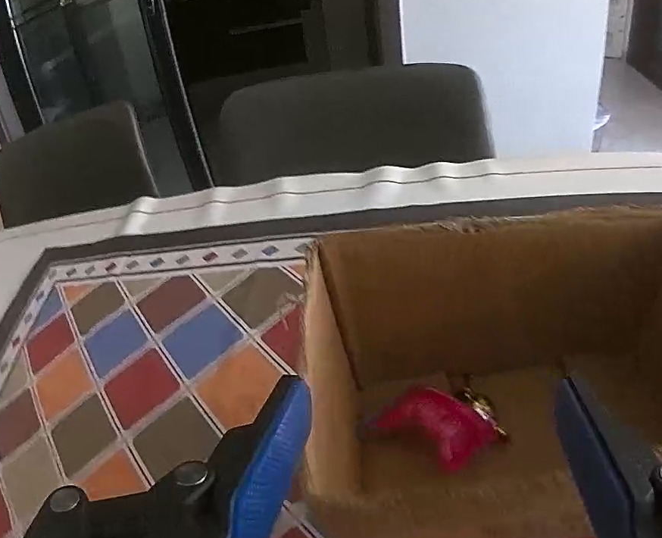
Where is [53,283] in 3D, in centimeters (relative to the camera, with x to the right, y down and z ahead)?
(-38.1, 1.9, 55.1)

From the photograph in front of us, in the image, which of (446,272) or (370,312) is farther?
(370,312)

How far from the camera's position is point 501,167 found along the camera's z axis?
553 mm

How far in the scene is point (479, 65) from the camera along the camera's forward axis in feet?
3.868

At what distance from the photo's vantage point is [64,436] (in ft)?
1.208

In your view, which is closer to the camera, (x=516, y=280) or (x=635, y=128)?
(x=516, y=280)

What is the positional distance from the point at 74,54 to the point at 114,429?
1.534m

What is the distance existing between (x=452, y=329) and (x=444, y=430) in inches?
2.62

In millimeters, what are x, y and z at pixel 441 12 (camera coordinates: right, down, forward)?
(265, -690, 1089)

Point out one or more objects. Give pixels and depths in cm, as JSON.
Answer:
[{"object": "red packet", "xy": [438, 423], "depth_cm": 28.1}, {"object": "cardboard box", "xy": [514, 295], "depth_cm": 27.0}]

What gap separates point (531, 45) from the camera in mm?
1118

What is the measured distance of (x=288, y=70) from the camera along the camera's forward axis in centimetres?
296.8

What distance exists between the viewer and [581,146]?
51.88 inches

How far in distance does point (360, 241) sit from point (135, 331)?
31.0cm

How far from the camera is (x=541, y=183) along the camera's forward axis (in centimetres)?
51.4

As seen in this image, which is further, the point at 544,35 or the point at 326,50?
the point at 326,50

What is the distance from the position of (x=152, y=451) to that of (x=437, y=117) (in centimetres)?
51.0

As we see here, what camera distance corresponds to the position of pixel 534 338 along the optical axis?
0.984 feet
